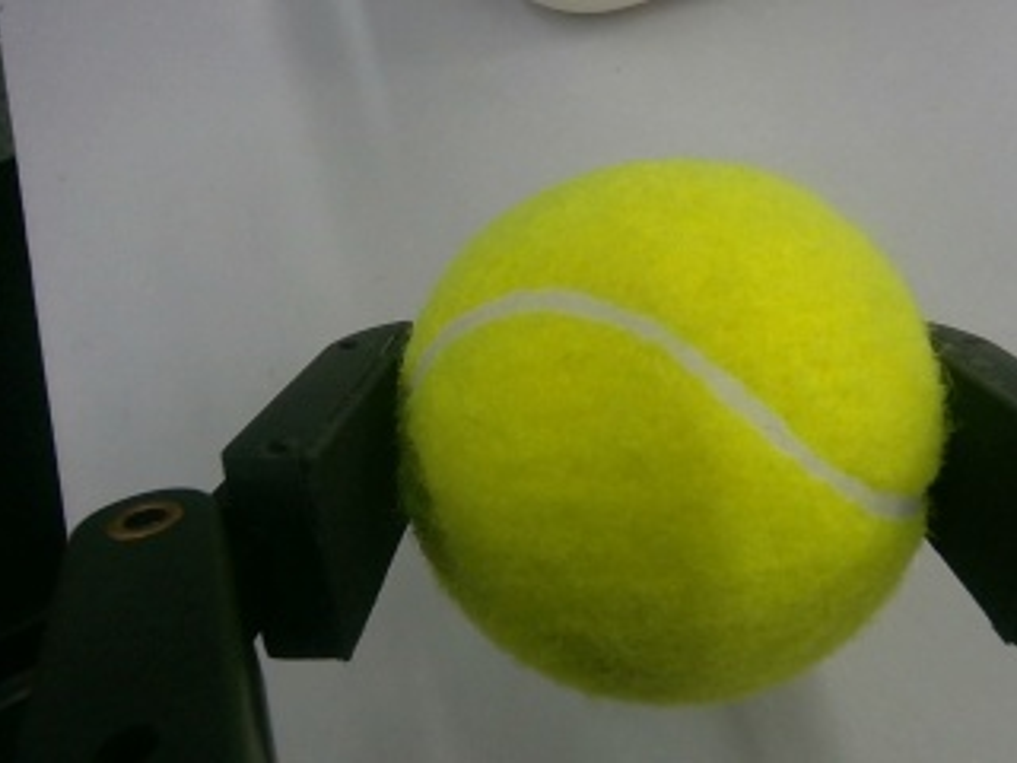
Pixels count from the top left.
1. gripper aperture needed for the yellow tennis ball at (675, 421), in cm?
approx. 6.6cm
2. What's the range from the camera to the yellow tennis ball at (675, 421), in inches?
approx. 2.8in
